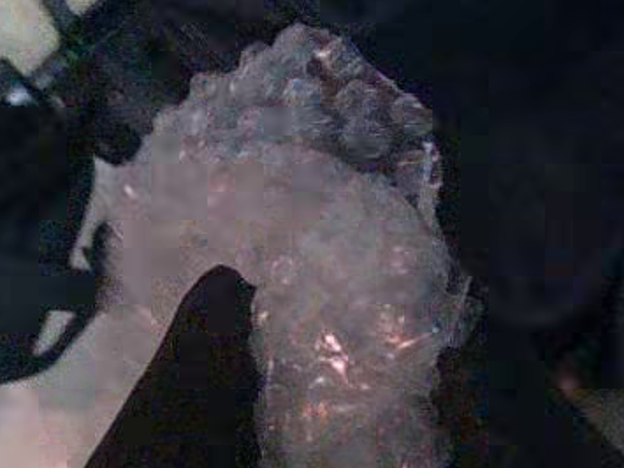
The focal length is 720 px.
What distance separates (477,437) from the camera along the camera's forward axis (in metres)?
0.068

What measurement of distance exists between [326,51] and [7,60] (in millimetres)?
743

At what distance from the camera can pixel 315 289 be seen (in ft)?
0.260

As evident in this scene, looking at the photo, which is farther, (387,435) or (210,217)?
(210,217)

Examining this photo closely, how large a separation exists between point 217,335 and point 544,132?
43.9 cm

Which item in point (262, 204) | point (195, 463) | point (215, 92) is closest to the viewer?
point (195, 463)

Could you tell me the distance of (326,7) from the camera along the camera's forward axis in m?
0.545

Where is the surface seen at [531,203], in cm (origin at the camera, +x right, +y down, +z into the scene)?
(13.9, -1.9, 45.8)

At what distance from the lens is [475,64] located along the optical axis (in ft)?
1.654

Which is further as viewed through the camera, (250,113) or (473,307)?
(250,113)

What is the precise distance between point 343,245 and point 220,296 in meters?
0.015

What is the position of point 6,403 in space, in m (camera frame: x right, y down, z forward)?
(-0.317, 0.176, 0.712)

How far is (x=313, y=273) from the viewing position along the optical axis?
80mm

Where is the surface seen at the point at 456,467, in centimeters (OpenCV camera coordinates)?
(1.4, 2.4, 7.2)

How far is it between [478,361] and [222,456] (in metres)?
0.027

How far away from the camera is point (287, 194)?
0.096 meters

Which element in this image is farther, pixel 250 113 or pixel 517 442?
pixel 250 113

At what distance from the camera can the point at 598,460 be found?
65 mm

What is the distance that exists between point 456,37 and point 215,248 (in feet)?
1.475

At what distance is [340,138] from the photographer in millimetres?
113

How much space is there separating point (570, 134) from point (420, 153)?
0.397 metres

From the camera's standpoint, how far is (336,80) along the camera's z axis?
0.409 feet

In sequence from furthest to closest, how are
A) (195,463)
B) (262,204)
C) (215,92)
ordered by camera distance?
1. (215,92)
2. (262,204)
3. (195,463)
